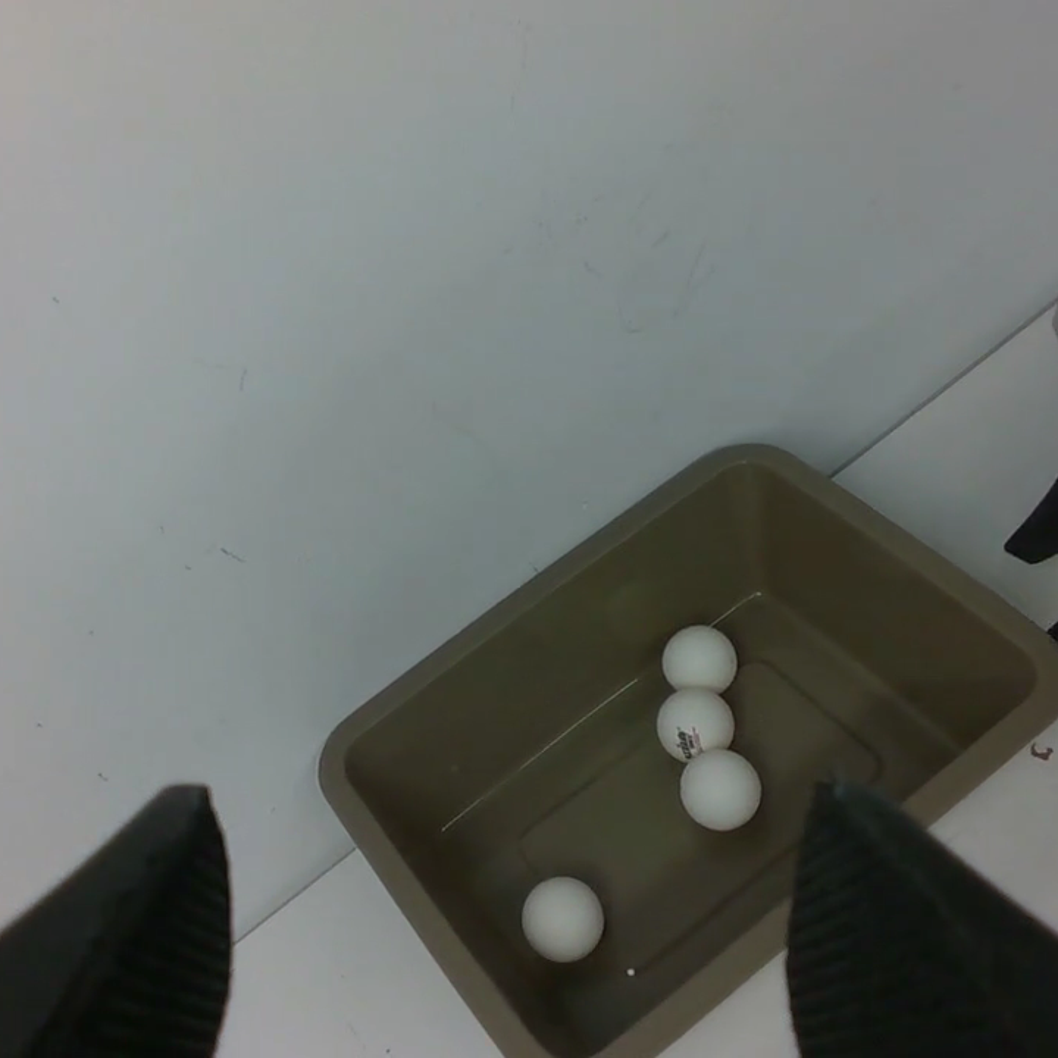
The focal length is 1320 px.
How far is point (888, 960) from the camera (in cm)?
9.4
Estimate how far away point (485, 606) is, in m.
0.681
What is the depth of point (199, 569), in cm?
55.5
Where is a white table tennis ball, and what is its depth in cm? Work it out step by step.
Position in the image: (562, 916)
Endpoints: (562, 877), (562, 961)
Size in the image = 961 - 877 = 84 px
True size ≈ 3.8 cm
Distance = focal length × true size / size in the image = 1320 × 3.8 / 84 = 59.7 cm
